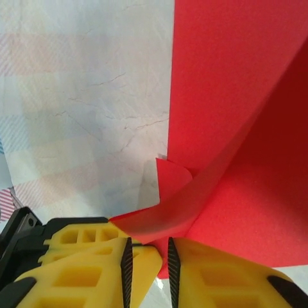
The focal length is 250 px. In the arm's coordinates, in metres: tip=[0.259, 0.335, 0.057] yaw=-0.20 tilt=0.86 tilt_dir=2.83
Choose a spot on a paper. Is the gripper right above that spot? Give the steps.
Paper: pixel (264, 161)
Where the gripper would land: (221, 205)
Error right in the picture ≈ 0.017 m
Error up in the picture ≈ 0.028 m
Picture right, in the arm's axes = (cos(yaw), sin(yaw)) = (cos(-0.20), sin(-0.20)) = (0.980, -0.199)
Picture up, in the arm's axes = (-sin(yaw), cos(yaw)) = (0.199, 0.980)
Move = error right * picture right + error up * picture up = 0.017 * (0.980, -0.199) + 0.028 * (0.199, 0.980) = (0.022, 0.024) m
Target = tip + move = (0.259, 0.335) + (0.022, 0.024) = (0.281, 0.359) m
Length of the move = sqrt(0.022^2 + 0.024^2) = 0.033 m
Lined up (within 0.02 m)? 0.033 >= 0.02, so no
